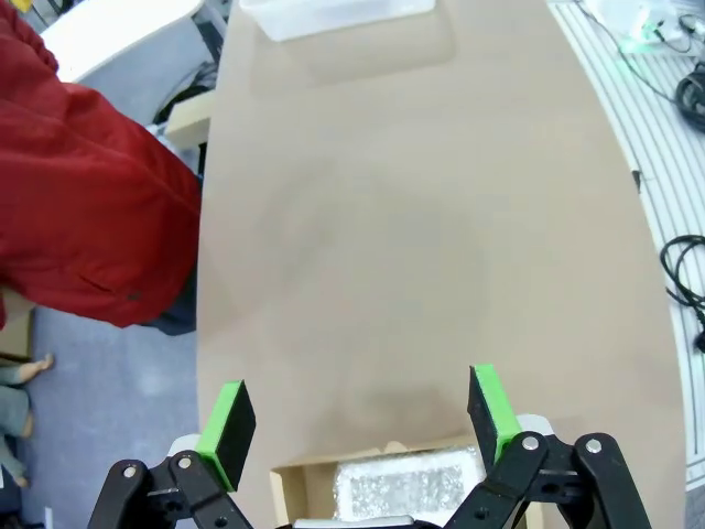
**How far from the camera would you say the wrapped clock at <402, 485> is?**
328 mm

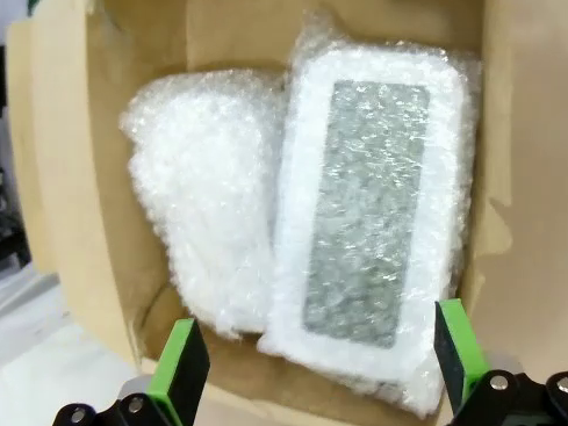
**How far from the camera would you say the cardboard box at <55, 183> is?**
240 mm

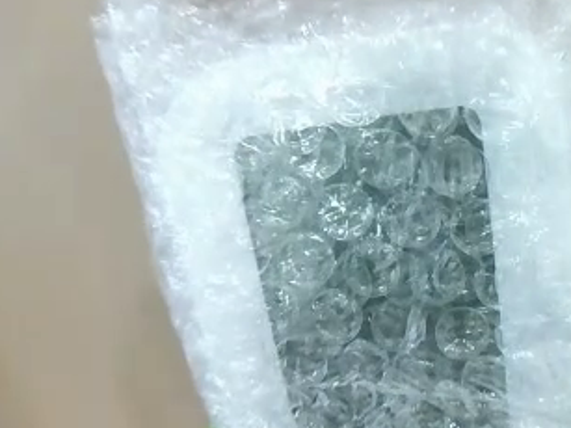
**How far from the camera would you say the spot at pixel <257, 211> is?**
106 mm

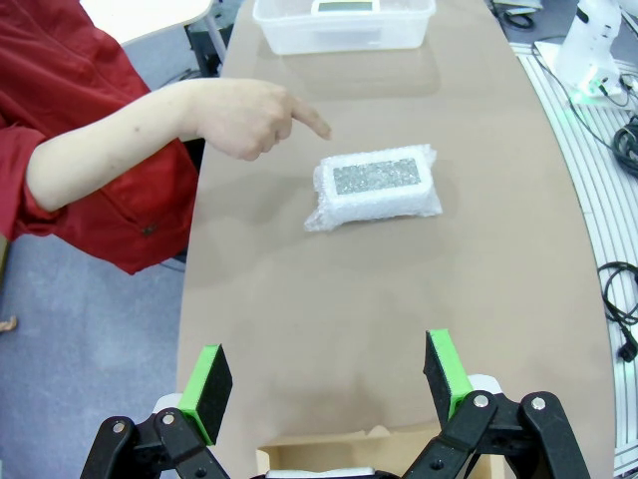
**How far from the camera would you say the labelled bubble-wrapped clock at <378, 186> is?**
447 mm

